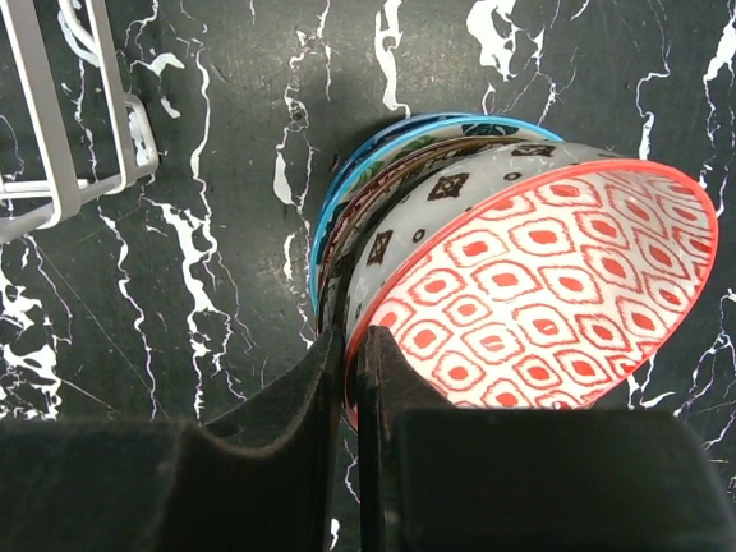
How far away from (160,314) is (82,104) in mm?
114

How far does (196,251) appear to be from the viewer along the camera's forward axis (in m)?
0.27

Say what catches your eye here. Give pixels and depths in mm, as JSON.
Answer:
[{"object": "top bowl", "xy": [547, 285], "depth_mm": 188}]

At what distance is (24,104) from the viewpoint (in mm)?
243

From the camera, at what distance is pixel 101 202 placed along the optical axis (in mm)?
261

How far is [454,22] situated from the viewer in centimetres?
24.4

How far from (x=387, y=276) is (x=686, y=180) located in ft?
0.26

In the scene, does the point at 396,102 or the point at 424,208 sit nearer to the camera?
the point at 424,208

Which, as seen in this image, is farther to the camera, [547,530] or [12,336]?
[12,336]

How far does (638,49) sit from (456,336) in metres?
0.19

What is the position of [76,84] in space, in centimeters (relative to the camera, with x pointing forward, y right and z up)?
(24.2, -13.9, 9.1)

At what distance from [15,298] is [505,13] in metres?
0.30

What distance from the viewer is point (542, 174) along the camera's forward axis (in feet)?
0.36

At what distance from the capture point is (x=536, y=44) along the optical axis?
0.822 ft

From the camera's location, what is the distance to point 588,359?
0.18 metres

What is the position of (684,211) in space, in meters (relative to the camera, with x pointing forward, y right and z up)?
(0.137, 0.088, 0.018)

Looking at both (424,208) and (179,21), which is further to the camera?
(179,21)

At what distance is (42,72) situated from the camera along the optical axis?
146 mm
